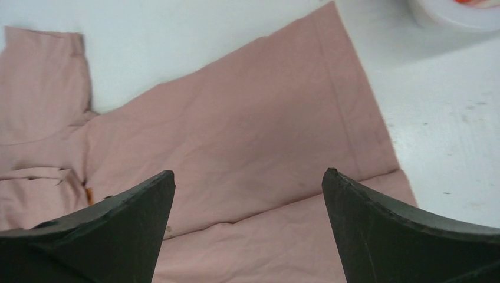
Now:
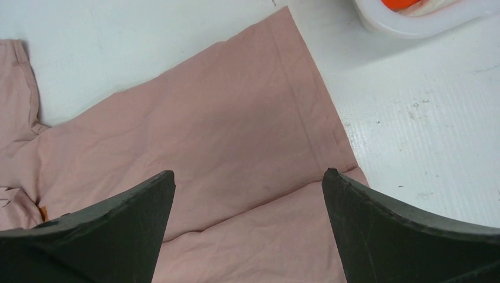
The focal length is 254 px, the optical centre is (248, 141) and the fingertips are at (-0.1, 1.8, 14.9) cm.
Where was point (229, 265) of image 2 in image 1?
[259, 259]
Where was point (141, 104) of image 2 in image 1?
[182, 95]
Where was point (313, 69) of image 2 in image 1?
[357, 66]
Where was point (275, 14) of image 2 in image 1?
[321, 9]
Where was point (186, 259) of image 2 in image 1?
[217, 249]
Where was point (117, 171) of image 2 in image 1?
[157, 159]
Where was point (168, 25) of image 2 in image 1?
[211, 20]
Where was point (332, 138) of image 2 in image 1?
[374, 138]
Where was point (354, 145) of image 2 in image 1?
[397, 146]
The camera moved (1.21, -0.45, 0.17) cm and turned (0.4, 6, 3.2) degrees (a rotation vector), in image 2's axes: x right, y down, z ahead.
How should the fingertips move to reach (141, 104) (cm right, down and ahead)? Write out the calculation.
In image 1: (182, 95)
Lens distortion: small
Corrected for the turn = (182, 95) rotated by (-0.4, -6, -3.2) degrees = (150, 100)
Parallax in x = 150 - 141 = 9 px, too small to triangulate
Estimated depth ~ 31.3 cm
Right of the camera = (x - centre x) * depth / focal length = (141 - 248) * 31.3 / 254 = -13.2 cm
Down from the camera = (y - centre y) * depth / focal length = (104 - 141) * 31.3 / 254 = -4.6 cm
From the fingertips = (right, down, depth) - fingertips = (-13.2, -4.6, 31.3) - (-0.1, 1.8, 14.9) = (-13.1, -6.4, 16.4) cm
If I closed now, would that point be between the fingertips? no
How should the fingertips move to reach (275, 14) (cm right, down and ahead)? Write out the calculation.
In image 1: (321, 9)
Lens distortion: small
Corrected for the turn = (321, 9) rotated by (-0.4, -6, -3.2) degrees = (286, 11)
Parallax in x = 286 - 275 = 11 px
Pixels from centre = 286 - 248 = 38 px
Depth = (focal length * move right - pixels from centre * move ahead) / parallax = (254 * 1.21 - 38 * 0.17) / 11 = (307.34 - 6.46) / 11 = 300.88 / 11 = 27.4 cm
Right of the camera = (x - centre x) * depth / focal length = (275 - 248) * 27.4 / 254 = 2.9 cm
Down from the camera = (y - centre y) * depth / focal length = (14 - 141) * 27.4 / 254 = -13.7 cm
From the fingertips = (right, down, depth) - fingertips = (2.9, -13.7, 27.4) - (-0.1, 1.8, 14.9) = (3.0, -15.5, 12.5) cm
If I closed now, would that point be between the fingertips? no
